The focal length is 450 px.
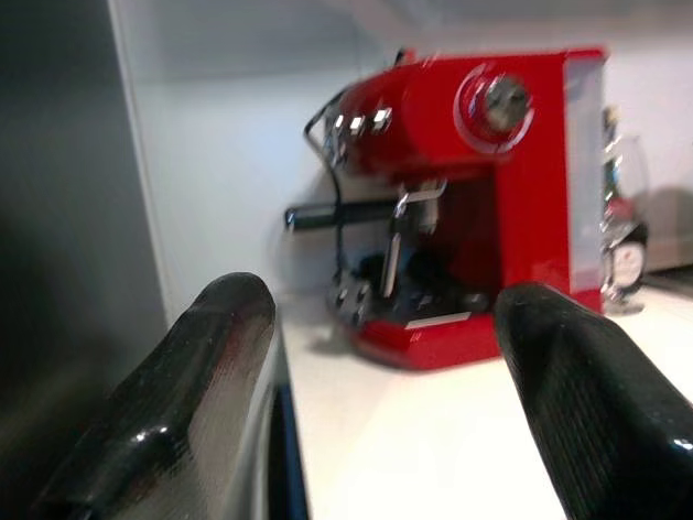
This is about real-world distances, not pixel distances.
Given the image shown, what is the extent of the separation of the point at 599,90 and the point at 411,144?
0.652 feet

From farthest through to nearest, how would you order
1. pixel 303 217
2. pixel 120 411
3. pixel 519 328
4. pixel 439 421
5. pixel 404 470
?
pixel 303 217
pixel 439 421
pixel 404 470
pixel 519 328
pixel 120 411

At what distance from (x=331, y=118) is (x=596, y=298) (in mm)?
329

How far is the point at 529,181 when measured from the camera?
41.3 centimetres

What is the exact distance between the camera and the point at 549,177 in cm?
41.6

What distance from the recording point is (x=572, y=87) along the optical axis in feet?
1.345

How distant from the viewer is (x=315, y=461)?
29.5 centimetres

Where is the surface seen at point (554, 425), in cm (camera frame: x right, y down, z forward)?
(3.5, 2.8, 7.4)

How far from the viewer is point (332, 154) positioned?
0.460 metres

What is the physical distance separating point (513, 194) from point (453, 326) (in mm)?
138

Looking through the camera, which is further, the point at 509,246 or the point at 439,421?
the point at 509,246

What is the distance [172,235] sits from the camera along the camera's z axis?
59.7 cm

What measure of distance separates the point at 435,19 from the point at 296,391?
54.1 cm

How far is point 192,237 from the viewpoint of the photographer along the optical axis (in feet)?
1.972

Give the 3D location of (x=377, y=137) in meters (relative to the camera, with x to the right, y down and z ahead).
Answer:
(0.028, -0.114, 0.409)

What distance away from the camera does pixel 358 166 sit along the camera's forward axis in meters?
0.457

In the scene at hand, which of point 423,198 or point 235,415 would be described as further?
point 423,198

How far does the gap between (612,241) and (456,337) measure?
26.5 cm

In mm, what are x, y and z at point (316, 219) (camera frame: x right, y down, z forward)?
(-32, -43, 475)

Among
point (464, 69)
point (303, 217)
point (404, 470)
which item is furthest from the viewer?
point (303, 217)

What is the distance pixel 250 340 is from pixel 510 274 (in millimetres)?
386

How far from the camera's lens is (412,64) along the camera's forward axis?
0.392 metres

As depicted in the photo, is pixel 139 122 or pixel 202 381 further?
pixel 139 122
